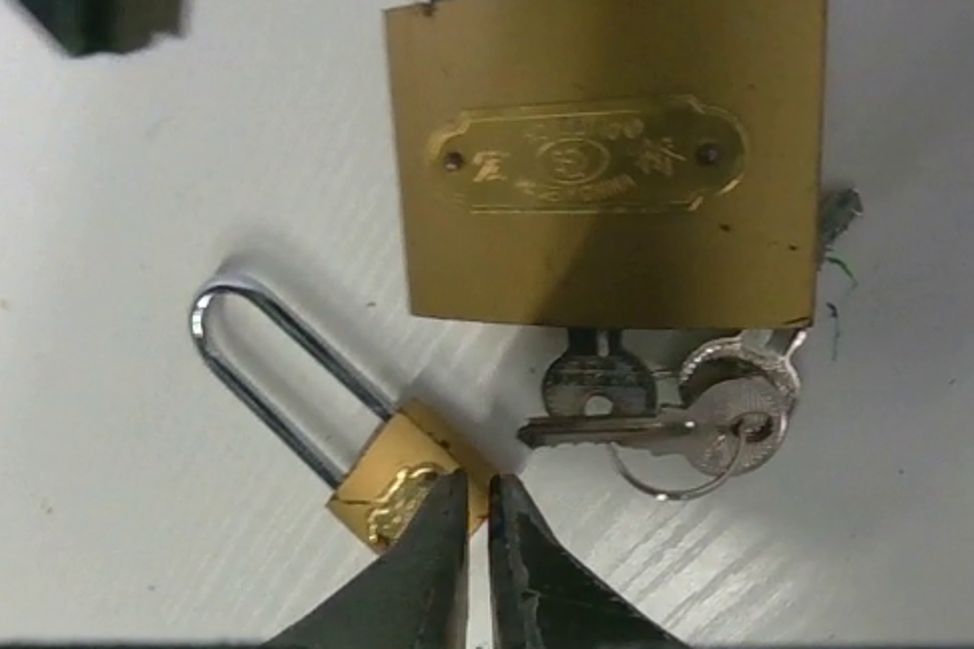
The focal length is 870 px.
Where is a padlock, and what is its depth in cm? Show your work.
Location: (605, 99)
Edges: (394, 118), (820, 118)
Apparent size = 820 - 394 = 426 px
Actual size ≈ 6.4 cm
Distance from the camera = focal length · actual size / apparent size = 870 · 6.4 / 426 = 13.1 cm
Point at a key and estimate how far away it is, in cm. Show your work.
Location: (593, 370)
Edges: (547, 371), (649, 371)
Apparent size = 649 - 547 = 102 px
Actual size ≈ 1.7 cm
Distance from the camera = focal length · actual size / apparent size = 870 · 1.7 / 102 = 14.5 cm
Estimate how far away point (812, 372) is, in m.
0.139
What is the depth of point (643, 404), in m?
0.145
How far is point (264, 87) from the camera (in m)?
0.160
